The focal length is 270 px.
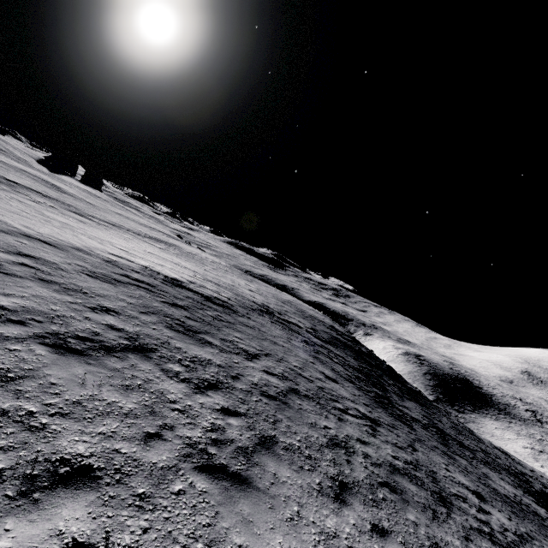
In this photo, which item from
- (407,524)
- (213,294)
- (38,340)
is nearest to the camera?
(38,340)

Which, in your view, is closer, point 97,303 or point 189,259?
point 97,303

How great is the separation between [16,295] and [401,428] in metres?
17.5

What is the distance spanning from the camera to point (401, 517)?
6.89 m

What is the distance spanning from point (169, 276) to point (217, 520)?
584 inches

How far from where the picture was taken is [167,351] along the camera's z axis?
8.25 meters

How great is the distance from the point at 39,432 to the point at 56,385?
43.5 inches

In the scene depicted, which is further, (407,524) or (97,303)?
(97,303)

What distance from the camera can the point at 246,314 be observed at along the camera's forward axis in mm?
18156

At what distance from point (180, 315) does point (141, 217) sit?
5975 cm

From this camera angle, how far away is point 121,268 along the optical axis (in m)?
13.9

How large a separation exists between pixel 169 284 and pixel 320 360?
10612 millimetres

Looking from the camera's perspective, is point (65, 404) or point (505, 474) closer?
point (65, 404)

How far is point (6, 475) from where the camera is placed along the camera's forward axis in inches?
131

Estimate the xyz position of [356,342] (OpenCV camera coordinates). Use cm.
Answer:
(1068, 880, 3541)

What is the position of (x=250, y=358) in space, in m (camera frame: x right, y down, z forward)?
(-0.98, 3.51, 11.40)

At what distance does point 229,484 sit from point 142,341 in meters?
4.77

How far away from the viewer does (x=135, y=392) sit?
586 centimetres

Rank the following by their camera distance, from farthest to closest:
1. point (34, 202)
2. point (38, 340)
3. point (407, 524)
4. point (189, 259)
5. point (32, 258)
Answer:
point (189, 259)
point (34, 202)
point (32, 258)
point (407, 524)
point (38, 340)

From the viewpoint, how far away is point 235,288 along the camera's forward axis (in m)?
25.1

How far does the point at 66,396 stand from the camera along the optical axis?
486 centimetres

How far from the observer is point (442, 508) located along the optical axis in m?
8.90

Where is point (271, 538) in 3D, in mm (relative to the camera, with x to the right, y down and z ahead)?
(-47, 4184, 4340)
